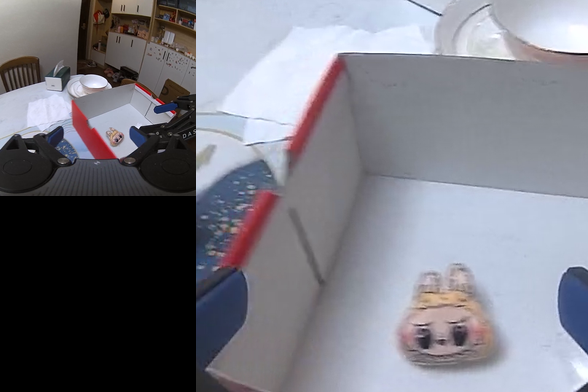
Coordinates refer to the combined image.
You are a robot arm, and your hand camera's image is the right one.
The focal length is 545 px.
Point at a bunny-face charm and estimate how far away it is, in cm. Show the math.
Position in the image: (450, 324)
Edge pixels: (397, 336), (485, 308)
Size in the image = sqrt((485 - 397)^2 + (336 - 308)^2) = 92 px
True size ≈ 5.0 cm
Depth = focal length * true size / size in the image = 545 * 5.0 / 92 = 29.6 cm
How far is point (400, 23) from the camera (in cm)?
55.1
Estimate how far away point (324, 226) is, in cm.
32.3
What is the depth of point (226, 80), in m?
0.51
